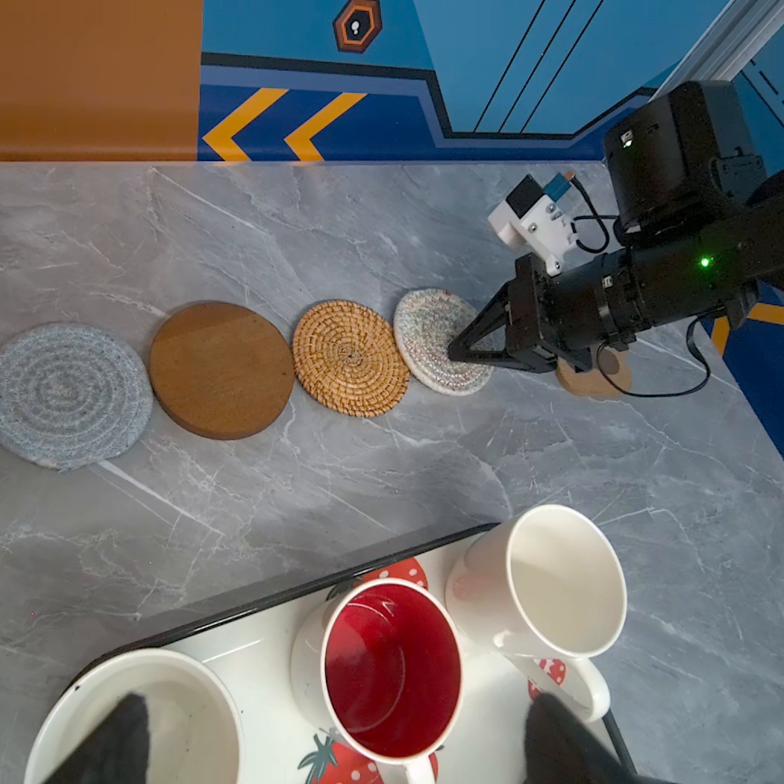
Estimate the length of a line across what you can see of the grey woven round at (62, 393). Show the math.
Real size ≈ 10.5 cm
Edge pixels: (40, 326), (87, 464)
Size in the image = √((87 − 40)² + (464 − 326)²) = 146 px
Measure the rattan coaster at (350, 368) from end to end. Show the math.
Real size ≈ 10.5 cm
Edge pixels: (323, 303), (371, 416)
Size in the image = √((371 − 323)² + (416 − 303)²) = 123 px
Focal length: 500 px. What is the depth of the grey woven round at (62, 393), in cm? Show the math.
Depth = focal length × real size ÷ size in the image = 500 × 10.5 ÷ 146 = 36.0 cm
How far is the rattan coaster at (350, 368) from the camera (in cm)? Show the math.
Depth = focal length × real size ÷ size in the image = 500 × 10.5 ÷ 123 = 42.7 cm
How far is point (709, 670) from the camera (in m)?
0.427
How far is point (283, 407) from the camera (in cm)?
39.0
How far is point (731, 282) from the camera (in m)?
0.288
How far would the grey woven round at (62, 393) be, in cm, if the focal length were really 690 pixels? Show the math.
Depth = focal length × real size ÷ size in the image = 690 × 10.5 ÷ 146 = 49.6 cm
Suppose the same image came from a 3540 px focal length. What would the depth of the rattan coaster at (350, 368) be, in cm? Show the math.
Depth = focal length × real size ÷ size in the image = 3540 × 10.5 ÷ 123 = 302.2 cm
